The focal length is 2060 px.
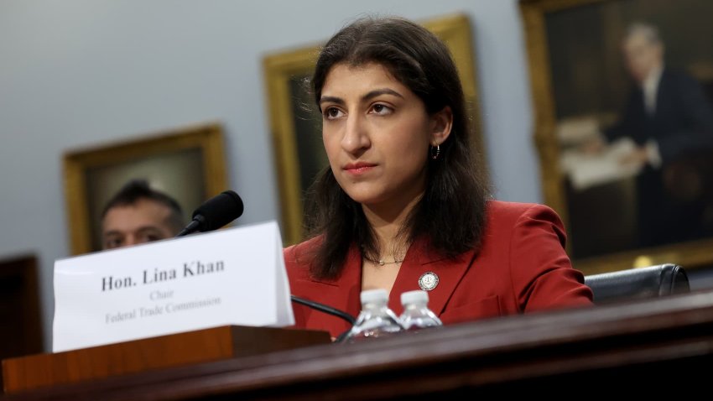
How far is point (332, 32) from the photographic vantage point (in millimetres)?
13120

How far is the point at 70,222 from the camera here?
14128mm

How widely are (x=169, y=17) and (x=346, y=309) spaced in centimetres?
817

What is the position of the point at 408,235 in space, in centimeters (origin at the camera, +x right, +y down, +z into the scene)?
(16, 11, 629)

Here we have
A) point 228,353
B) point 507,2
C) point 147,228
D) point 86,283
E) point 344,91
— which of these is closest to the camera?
point 228,353

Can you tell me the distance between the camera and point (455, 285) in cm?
583

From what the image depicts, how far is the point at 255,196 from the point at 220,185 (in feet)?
0.79

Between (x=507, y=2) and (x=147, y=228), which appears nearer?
(x=147, y=228)

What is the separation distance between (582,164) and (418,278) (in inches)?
240

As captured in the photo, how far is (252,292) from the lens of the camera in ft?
12.5

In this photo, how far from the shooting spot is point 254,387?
295 cm

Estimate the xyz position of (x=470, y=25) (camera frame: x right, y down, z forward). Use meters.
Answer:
(0.68, -1.05, 12.42)

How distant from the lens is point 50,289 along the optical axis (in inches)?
561

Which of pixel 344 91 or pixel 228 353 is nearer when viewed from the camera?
pixel 228 353

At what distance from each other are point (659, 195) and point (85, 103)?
4543 millimetres

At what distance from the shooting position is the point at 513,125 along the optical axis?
12297 mm

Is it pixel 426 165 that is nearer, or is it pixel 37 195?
pixel 426 165

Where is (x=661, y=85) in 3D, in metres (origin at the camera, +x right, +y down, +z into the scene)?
(1.73, -0.65, 11.70)

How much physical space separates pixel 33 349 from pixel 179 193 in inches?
65.9

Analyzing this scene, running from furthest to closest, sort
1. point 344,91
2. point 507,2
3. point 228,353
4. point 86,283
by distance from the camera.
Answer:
point 507,2
point 344,91
point 86,283
point 228,353

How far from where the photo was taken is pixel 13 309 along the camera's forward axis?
47.5 ft

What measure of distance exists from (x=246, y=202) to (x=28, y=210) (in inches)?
74.0

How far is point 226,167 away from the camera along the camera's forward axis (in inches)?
529
